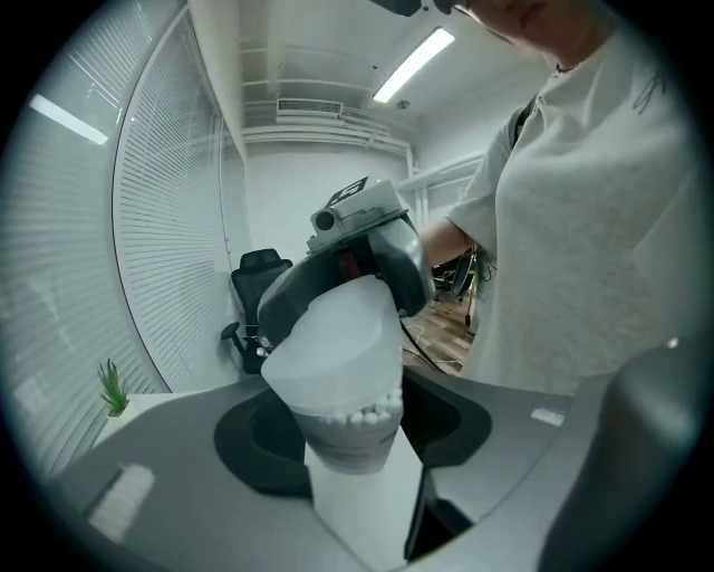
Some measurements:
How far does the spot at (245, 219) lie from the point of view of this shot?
74.6 inches
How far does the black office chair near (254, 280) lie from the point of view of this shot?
47.5 inches
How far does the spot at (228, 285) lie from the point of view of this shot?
43.6 inches
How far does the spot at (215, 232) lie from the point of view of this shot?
37.9 inches
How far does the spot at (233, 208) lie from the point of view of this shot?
55.1 inches
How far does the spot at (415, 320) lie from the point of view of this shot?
79.7 inches
